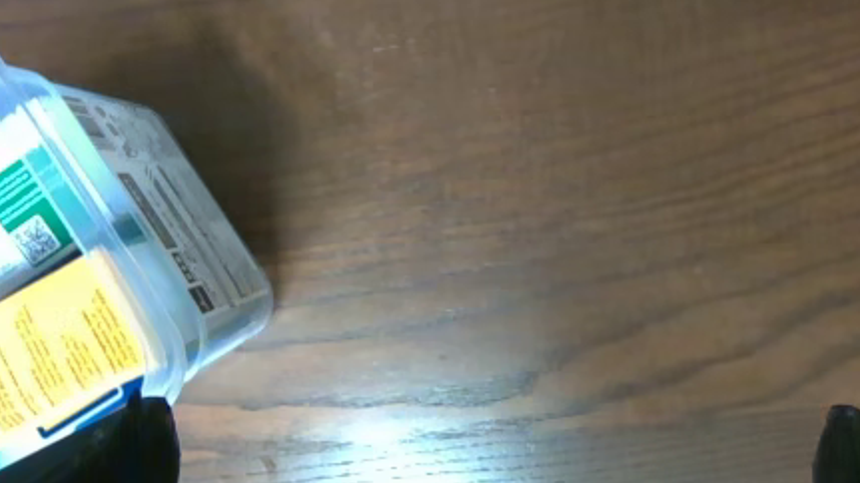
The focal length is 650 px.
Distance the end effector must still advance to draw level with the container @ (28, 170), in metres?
Approximately 0.110 m.
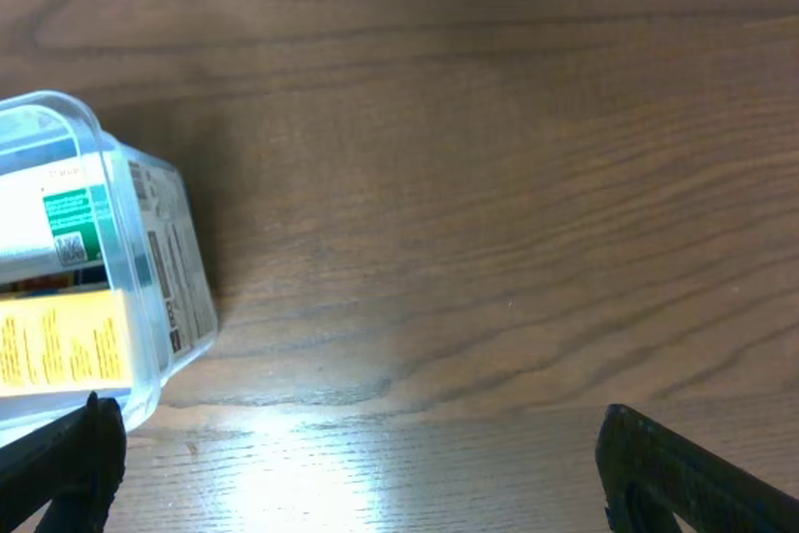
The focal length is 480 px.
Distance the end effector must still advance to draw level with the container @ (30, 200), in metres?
Approximately 0.112 m.
